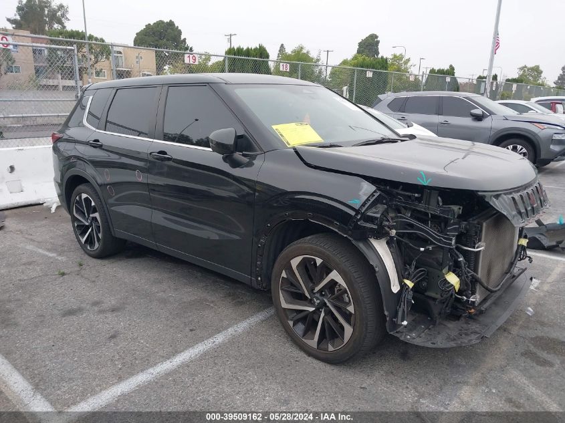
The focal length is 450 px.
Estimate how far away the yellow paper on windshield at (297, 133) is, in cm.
335.0
